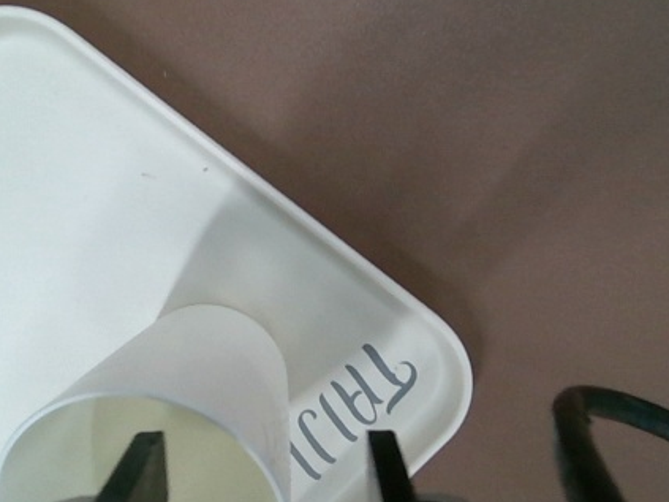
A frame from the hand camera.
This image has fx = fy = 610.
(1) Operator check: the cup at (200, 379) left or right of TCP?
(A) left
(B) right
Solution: (A)
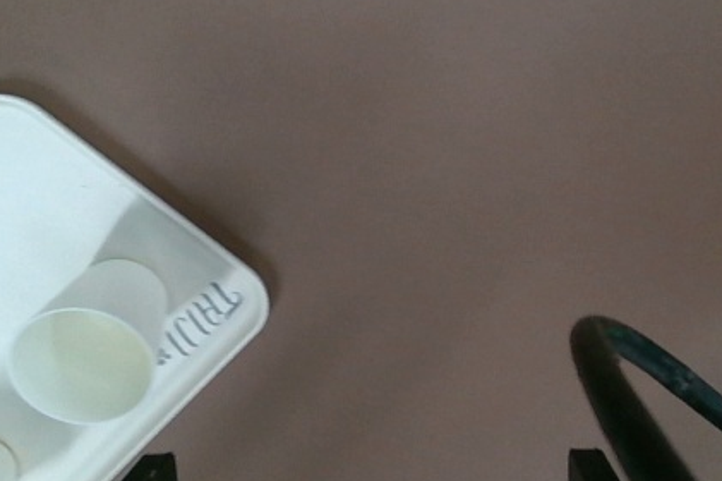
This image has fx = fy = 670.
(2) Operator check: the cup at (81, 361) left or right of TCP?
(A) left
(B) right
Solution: (A)
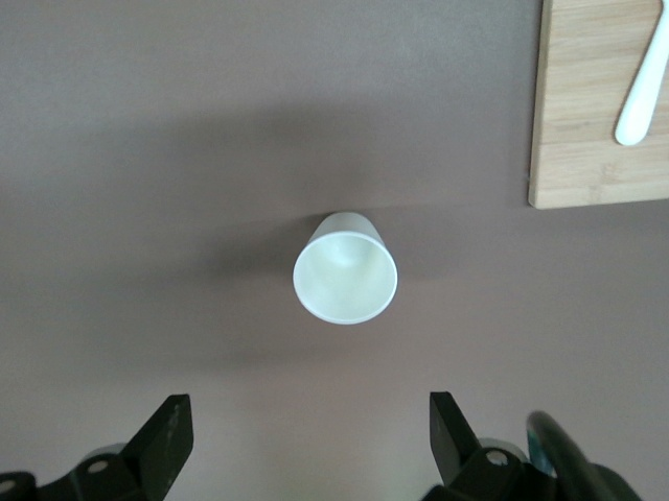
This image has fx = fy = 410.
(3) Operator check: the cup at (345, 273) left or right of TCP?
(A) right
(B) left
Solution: (A)
